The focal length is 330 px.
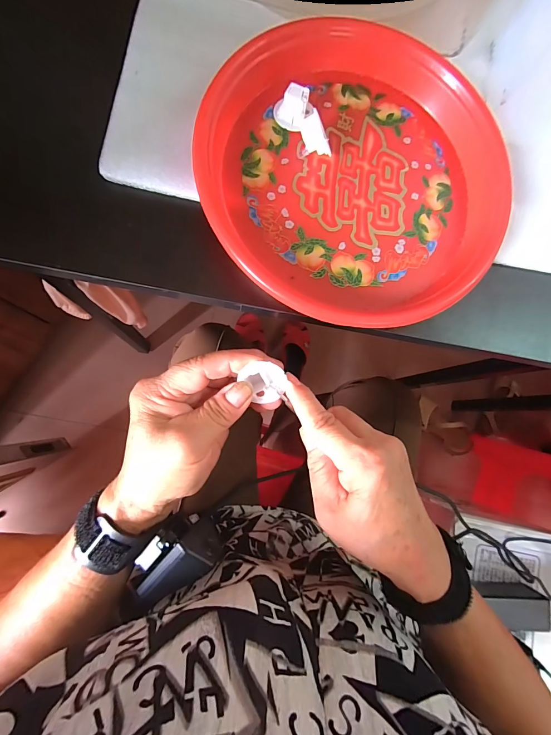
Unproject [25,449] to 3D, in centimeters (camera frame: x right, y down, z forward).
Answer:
(-47.4, 15.6, 63.0)

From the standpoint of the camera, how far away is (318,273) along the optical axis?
0.26m

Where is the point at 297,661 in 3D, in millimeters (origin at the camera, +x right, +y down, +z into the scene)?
(12, 154, 174)

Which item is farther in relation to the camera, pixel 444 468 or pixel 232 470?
pixel 444 468

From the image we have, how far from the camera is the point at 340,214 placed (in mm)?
264

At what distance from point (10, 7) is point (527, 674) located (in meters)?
0.69

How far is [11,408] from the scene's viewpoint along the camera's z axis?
0.85m

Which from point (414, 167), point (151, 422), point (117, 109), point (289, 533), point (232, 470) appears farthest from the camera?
point (232, 470)

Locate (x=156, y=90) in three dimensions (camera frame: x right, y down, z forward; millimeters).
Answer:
(-93, -216, 258)

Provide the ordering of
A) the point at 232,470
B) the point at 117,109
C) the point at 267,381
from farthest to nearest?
the point at 232,470 > the point at 117,109 > the point at 267,381

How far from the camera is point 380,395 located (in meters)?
0.46

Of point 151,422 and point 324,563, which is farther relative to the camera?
point 324,563

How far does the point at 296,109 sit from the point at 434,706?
387 millimetres

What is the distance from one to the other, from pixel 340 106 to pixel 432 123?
0.08 metres

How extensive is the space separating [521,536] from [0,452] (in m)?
0.93

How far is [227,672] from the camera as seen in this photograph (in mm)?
160

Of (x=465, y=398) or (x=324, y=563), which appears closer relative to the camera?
(x=324, y=563)

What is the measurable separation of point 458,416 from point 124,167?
115.1 centimetres

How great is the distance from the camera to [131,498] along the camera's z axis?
210mm

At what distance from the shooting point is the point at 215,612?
0.18 metres

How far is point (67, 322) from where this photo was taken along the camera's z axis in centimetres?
87.0

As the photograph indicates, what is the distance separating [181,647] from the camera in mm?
167

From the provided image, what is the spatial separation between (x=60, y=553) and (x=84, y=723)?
0.10 metres
